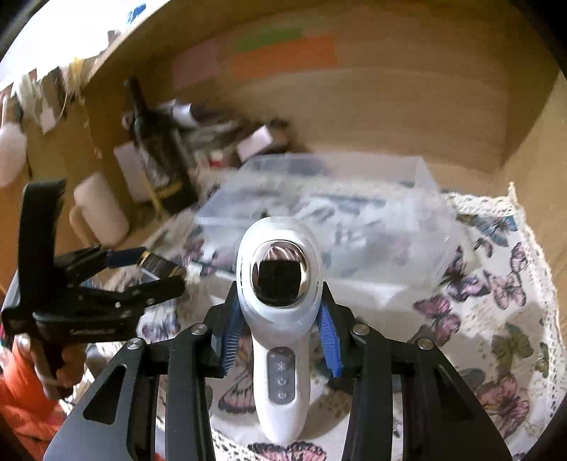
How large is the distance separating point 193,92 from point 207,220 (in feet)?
1.25

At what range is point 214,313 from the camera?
0.304 ft

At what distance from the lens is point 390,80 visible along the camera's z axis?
24.9cm

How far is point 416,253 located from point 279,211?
202 millimetres

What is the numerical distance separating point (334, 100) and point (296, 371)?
1.252 ft

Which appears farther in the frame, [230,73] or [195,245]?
[230,73]

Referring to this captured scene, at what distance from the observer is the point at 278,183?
0.36m

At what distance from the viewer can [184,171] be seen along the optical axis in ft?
1.24

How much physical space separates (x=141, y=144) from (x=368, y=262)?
38.7cm

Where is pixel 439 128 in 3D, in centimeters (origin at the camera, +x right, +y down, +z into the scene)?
(26.9, -17.6, 25.7)

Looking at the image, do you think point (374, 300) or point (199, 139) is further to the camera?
point (199, 139)

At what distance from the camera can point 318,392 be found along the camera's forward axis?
135 millimetres

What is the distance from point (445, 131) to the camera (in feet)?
0.83

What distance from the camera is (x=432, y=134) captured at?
0.27 meters

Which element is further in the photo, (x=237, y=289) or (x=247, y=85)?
(x=247, y=85)

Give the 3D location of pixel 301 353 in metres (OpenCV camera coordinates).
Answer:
(0.013, 0.064, 0.106)

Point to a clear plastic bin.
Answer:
[354,227]

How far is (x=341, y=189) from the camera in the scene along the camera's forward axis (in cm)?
33.8
